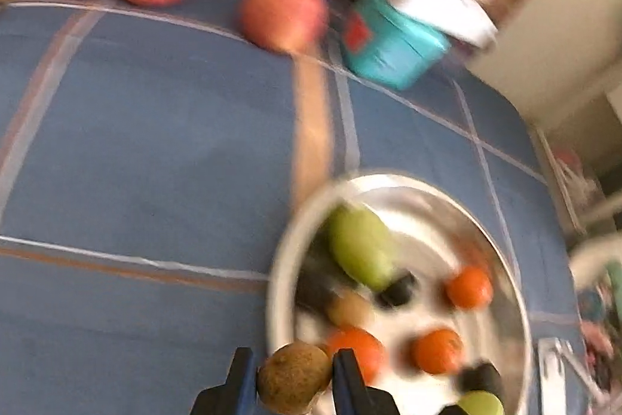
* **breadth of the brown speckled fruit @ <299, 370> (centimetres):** 2.0
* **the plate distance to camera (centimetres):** 28.0
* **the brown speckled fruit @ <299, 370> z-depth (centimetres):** 11.2
